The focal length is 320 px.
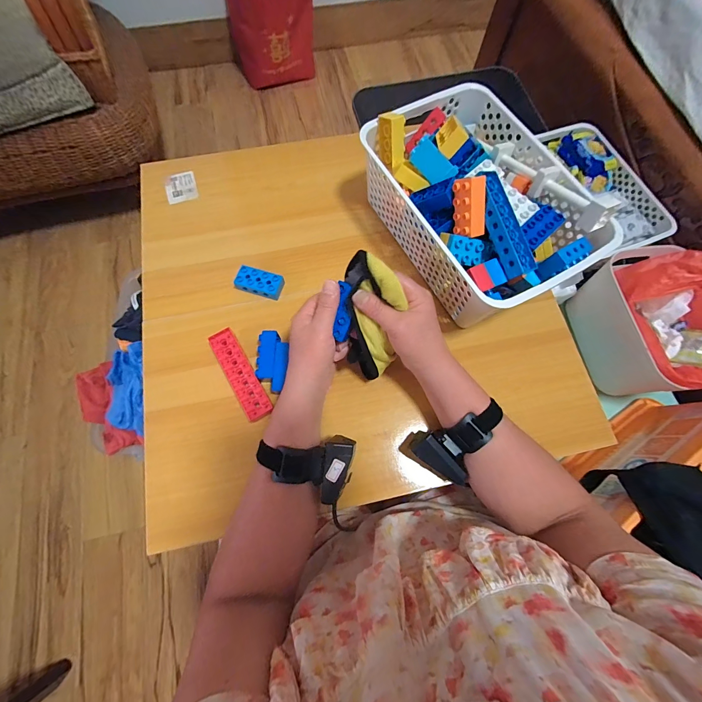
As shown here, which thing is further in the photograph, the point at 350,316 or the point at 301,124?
the point at 301,124

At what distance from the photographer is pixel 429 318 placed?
0.347 m

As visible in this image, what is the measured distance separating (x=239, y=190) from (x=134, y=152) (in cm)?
61.1

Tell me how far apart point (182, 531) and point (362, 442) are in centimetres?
23.5

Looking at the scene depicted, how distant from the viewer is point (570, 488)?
1.122 feet

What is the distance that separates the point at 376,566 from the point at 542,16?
4.139 ft

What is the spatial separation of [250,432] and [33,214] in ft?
4.108

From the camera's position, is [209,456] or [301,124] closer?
[209,456]

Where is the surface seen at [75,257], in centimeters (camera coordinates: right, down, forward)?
(-89.6, -30.3, 104.1)

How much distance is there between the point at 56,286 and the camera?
1.012m

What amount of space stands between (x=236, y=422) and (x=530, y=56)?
120.5 cm

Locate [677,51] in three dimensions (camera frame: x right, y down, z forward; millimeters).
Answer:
(619, -567, 608)

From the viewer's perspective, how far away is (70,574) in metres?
0.780

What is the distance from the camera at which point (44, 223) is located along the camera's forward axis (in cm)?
108.7

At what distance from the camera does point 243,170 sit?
54.8 cm

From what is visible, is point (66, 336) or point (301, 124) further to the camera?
point (301, 124)

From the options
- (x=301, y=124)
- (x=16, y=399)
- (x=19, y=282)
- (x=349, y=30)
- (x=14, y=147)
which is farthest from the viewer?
(x=349, y=30)

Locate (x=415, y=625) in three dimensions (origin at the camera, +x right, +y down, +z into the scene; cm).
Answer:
(5.3, 22.5, 26.3)

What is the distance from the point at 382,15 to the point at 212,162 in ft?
4.775

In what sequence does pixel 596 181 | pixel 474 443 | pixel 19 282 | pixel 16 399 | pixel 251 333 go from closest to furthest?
pixel 474 443 → pixel 251 333 → pixel 596 181 → pixel 16 399 → pixel 19 282

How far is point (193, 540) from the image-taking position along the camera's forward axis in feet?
1.224

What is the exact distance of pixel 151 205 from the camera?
0.516 meters

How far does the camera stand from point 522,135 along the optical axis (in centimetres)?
43.5
